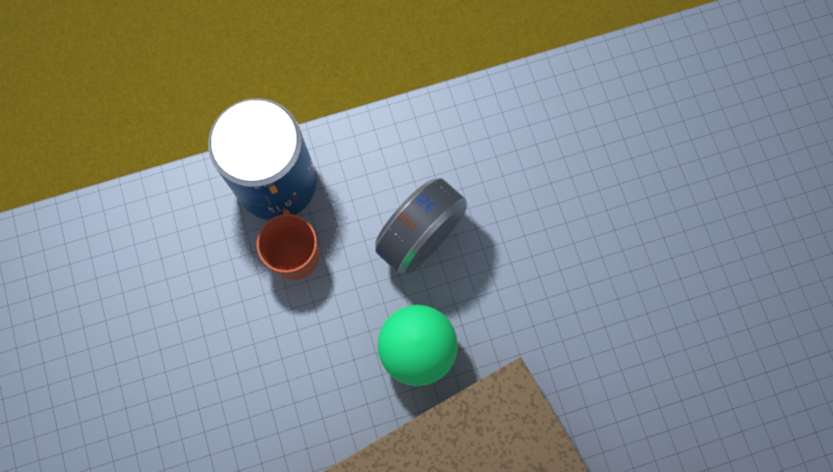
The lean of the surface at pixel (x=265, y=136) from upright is 90°.
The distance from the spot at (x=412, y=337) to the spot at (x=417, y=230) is 0.09 m.
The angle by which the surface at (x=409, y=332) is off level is 16°.
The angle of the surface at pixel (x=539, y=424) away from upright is 90°.
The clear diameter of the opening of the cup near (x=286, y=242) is 0.05 m.
